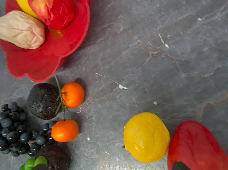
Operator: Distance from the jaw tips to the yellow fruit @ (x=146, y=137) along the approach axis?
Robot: 49 mm
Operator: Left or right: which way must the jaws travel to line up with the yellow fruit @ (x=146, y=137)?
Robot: right
